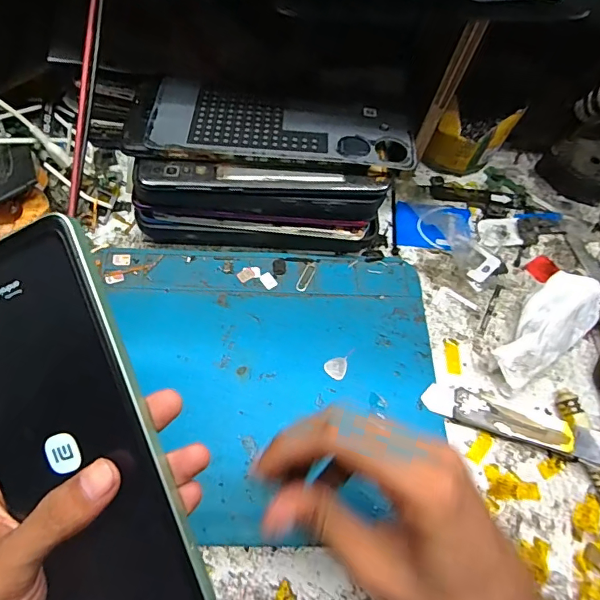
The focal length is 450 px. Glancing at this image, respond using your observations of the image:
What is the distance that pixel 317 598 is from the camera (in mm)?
236

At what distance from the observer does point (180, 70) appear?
360mm

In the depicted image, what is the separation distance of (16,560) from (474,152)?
15.48 inches

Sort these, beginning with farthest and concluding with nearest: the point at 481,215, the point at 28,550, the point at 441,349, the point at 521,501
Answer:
the point at 481,215 → the point at 441,349 → the point at 521,501 → the point at 28,550

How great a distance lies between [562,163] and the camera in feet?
1.294

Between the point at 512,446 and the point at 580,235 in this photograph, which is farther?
the point at 580,235

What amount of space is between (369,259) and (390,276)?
0.020 meters

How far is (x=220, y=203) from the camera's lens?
294 mm

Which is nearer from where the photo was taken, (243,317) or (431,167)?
(243,317)

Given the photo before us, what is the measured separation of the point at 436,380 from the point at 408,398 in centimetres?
2.5

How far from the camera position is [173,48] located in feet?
1.172

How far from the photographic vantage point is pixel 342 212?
11.71 inches

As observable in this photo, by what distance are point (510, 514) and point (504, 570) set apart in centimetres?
11.4

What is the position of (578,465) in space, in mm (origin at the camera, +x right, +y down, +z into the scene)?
(176, 106, 295)

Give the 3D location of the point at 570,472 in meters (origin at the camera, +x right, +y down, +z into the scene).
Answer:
(0.170, 0.110, 0.293)

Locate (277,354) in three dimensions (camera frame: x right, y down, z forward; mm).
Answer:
(-16, 38, 305)

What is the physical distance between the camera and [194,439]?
0.266 meters

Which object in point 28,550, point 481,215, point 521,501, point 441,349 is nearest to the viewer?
point 28,550

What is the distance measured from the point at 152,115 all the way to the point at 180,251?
93 mm

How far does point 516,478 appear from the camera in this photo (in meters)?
0.286

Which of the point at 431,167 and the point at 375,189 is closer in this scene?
the point at 375,189

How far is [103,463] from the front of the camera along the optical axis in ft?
0.502

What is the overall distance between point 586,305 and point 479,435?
116mm
